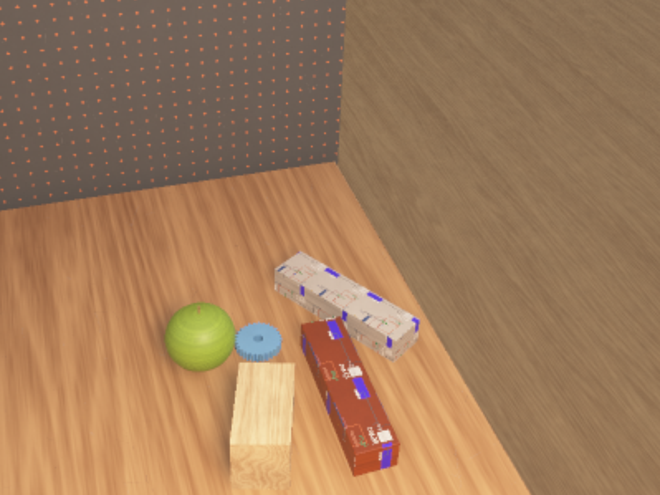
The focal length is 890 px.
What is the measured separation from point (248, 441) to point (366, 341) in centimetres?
23.6

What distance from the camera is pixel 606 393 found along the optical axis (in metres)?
2.118

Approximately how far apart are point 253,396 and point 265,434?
49 mm

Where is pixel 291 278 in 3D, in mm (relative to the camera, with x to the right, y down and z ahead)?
(-46, 38, 1088)

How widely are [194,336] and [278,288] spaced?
173 mm

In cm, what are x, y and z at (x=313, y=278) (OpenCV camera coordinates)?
(-2.0, 3.8, 108.9)

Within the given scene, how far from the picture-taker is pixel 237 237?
3.949 feet

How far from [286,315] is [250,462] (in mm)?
252

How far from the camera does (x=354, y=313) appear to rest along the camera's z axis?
104.4 cm

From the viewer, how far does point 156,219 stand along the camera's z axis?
122.8 cm

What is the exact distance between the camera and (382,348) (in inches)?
40.71

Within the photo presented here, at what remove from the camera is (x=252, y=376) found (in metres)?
0.920

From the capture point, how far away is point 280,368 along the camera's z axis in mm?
930

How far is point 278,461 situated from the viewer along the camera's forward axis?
2.855ft

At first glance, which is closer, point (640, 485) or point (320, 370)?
point (320, 370)

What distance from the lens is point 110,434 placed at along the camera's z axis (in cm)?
94.5

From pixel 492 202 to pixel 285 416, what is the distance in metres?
1.924

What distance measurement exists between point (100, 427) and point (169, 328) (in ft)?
0.402

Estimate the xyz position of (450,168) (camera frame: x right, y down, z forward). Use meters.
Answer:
(0.388, -0.254, 2.845)
